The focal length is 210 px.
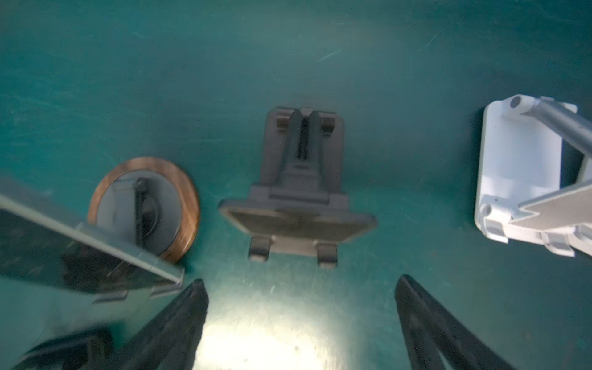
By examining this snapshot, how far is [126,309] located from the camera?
178 mm

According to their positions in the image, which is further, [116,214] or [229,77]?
[229,77]

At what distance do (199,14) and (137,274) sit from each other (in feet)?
0.732

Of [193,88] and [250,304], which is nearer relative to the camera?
[250,304]

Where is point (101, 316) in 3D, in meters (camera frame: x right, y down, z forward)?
(-0.166, 0.111, 0.178)

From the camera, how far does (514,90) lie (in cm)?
19.7

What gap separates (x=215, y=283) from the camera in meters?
0.180

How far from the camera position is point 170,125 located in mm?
196

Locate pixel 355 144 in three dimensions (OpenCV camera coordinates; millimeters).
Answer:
(56, -29, 192)

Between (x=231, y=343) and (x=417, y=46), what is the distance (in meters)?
0.305

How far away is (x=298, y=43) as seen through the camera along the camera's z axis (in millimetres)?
202

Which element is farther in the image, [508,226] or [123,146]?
[123,146]

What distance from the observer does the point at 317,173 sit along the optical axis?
108 millimetres

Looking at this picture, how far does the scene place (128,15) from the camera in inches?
8.15

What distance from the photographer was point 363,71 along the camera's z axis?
0.199 meters

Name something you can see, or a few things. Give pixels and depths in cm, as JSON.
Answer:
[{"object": "empty black stand", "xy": [298, 205], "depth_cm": 8.7}]

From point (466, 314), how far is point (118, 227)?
0.295 metres

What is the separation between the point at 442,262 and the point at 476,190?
0.068 meters
